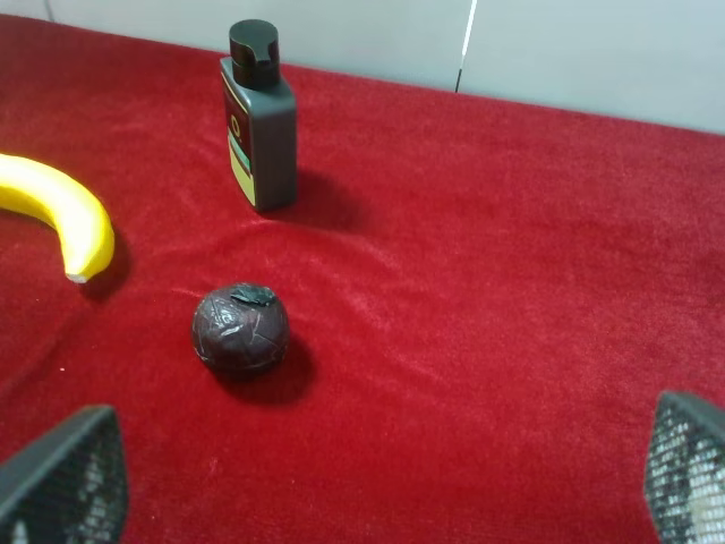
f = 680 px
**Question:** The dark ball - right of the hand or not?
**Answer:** Nope.

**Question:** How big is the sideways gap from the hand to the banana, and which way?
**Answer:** 22.8 cm to the left.

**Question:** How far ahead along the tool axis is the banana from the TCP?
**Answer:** 36.6 cm.

